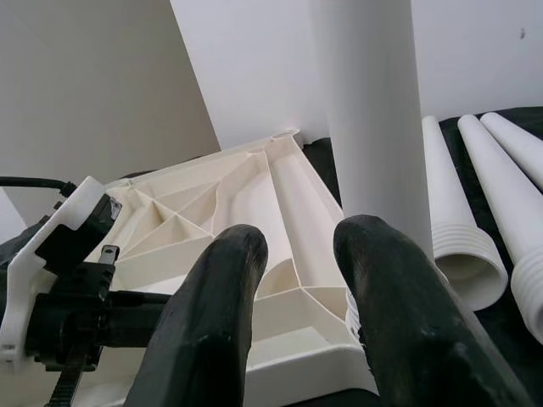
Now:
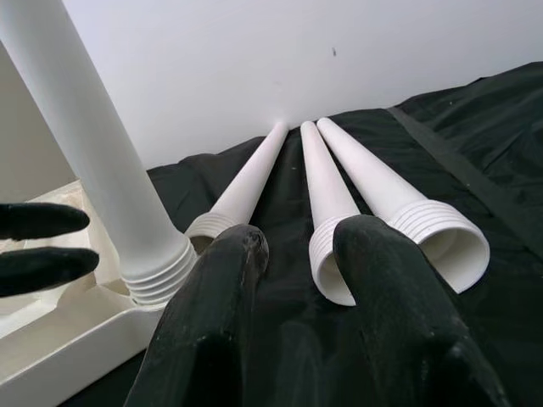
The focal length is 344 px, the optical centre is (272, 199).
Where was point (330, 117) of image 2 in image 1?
[498, 112]
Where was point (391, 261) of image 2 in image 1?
on the gripper
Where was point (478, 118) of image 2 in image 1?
out of view
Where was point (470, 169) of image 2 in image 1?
out of view
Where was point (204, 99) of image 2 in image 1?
hidden
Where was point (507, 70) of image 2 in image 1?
out of view
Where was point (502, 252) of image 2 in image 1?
out of view
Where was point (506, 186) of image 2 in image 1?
out of view
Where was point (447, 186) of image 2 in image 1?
out of view
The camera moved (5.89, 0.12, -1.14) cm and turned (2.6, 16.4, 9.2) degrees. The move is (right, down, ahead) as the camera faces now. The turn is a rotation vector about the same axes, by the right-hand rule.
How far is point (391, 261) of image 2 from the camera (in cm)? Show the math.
Same point in image 1: it moves with the camera, so can't triangulate
Estimated depth ≈ 6.9 cm
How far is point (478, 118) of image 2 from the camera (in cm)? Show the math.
Same point in image 1: out of view, so can't triangulate
Estimated depth ≈ 40.8 cm
